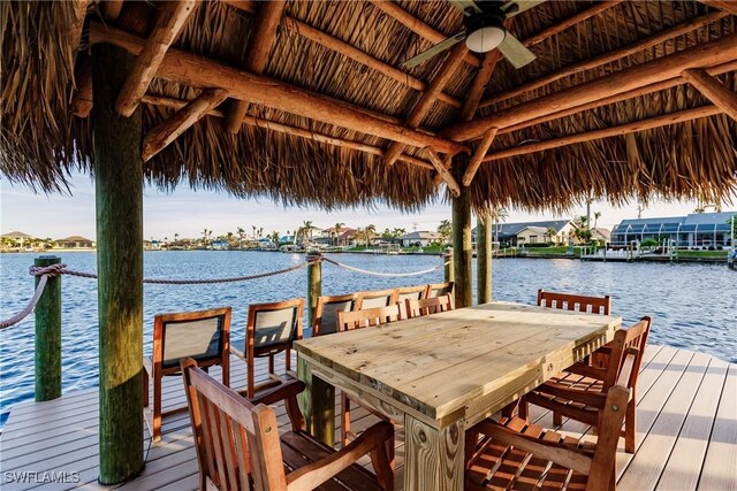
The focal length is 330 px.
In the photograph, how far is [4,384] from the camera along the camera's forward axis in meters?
3.99

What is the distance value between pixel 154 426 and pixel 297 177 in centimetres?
237

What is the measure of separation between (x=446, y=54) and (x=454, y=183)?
1.29 meters

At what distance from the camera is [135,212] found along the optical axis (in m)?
1.62

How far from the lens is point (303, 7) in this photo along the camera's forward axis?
2.22 meters

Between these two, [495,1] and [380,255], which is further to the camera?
[380,255]

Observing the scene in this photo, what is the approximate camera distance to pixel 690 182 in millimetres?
3021

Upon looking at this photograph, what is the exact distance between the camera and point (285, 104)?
90.1 inches

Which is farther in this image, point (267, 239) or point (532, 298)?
point (267, 239)

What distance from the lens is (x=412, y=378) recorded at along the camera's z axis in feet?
3.79

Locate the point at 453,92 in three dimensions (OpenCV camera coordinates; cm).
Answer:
(89, -161, 343)

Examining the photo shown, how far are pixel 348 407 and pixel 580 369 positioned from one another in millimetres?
1349

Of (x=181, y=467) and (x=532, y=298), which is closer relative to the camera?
(x=181, y=467)

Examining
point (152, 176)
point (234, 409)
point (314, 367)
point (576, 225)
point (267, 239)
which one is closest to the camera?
point (234, 409)

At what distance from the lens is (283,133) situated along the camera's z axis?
10.4ft

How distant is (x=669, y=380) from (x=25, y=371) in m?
7.54

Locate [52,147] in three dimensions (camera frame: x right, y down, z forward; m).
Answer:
(-2.03, -0.63, 2.09)

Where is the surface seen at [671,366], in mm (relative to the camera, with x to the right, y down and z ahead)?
(2845, 1134, 3055)

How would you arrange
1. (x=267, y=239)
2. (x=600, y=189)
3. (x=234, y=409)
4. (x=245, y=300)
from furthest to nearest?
(x=267, y=239), (x=245, y=300), (x=600, y=189), (x=234, y=409)

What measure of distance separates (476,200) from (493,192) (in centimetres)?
24

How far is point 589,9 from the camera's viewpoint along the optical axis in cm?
243

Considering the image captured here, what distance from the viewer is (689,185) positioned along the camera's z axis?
10.0 feet

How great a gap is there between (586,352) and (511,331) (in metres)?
0.37
